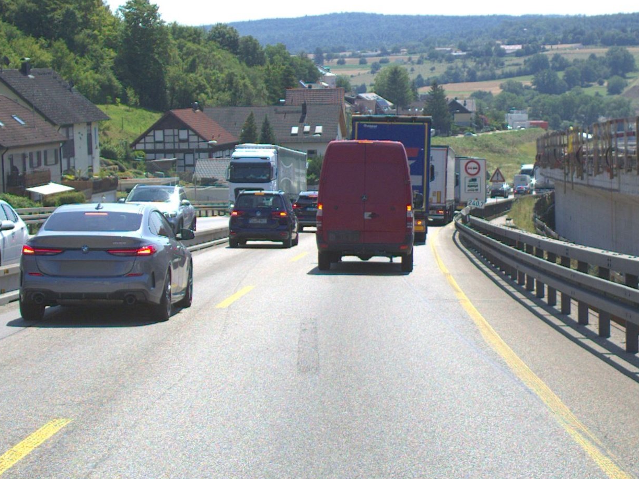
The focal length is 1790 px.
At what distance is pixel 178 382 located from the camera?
582 inches

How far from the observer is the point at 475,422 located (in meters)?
12.4

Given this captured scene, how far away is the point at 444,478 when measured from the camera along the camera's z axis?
9.95 meters

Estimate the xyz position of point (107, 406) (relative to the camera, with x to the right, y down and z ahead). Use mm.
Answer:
(-1547, 1206, 13072)

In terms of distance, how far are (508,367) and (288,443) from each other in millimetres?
5578

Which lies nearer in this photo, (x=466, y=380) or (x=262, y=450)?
(x=262, y=450)

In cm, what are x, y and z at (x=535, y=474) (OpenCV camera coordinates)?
(123, 133, 1025)

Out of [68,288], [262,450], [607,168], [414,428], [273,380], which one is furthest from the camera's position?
[607,168]

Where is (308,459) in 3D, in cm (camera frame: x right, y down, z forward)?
(-6, 128, 1051)

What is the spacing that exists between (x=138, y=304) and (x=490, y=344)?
13.9 feet

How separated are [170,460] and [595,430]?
308 cm

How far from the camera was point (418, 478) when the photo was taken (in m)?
9.85

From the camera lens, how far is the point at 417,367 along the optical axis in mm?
16143

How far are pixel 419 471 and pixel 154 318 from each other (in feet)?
40.4

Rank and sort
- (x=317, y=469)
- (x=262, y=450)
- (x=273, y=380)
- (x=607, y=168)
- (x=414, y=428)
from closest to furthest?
(x=317, y=469) < (x=262, y=450) < (x=414, y=428) < (x=273, y=380) < (x=607, y=168)

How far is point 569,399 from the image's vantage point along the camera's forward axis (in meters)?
13.8

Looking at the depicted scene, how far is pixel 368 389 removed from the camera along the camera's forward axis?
14.3 metres

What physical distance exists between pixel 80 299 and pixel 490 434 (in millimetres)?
9587

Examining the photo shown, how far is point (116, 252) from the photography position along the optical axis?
67.5 ft

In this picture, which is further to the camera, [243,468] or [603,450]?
[603,450]

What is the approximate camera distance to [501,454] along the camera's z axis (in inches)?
428

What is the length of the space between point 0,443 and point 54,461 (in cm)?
90
